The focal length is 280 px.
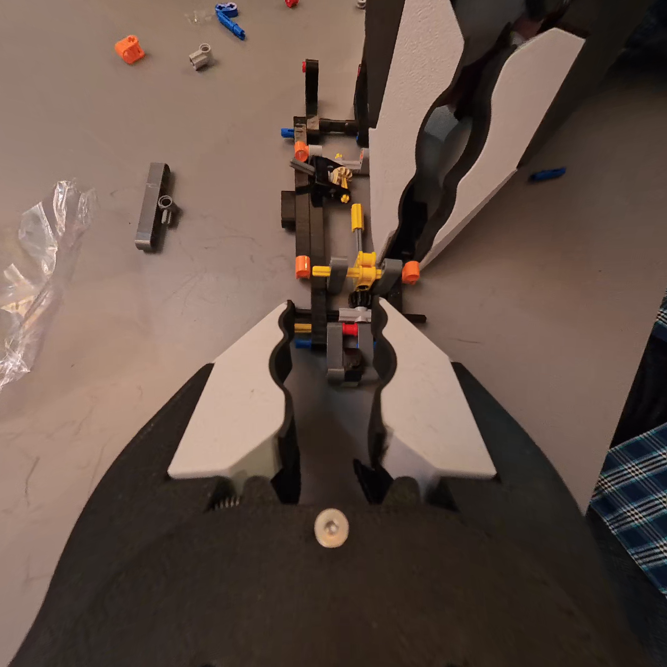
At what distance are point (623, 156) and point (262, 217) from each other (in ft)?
0.852

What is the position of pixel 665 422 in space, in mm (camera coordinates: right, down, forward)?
(235, 63, 199)

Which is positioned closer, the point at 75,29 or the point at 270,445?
the point at 270,445

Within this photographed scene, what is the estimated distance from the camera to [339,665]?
0.036 metres

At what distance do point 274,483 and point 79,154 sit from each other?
21.8cm

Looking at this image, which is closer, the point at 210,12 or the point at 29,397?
the point at 29,397

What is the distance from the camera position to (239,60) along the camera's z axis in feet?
0.637

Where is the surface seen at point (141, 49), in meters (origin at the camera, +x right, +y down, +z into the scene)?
(-0.128, -0.190, 0.187)

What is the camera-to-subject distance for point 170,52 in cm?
19.1

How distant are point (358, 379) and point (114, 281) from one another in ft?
0.458

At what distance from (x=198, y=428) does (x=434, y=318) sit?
0.133m

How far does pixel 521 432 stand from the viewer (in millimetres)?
70

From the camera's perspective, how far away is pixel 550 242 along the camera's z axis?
0.588ft

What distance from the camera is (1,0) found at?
7.43 inches

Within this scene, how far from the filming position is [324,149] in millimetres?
183

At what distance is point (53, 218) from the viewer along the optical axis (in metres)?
0.155

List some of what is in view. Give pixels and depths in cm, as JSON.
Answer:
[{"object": "table", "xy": [180, 324], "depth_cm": 14.8}, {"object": "lego chassis", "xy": [316, 233], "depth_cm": 15.8}]
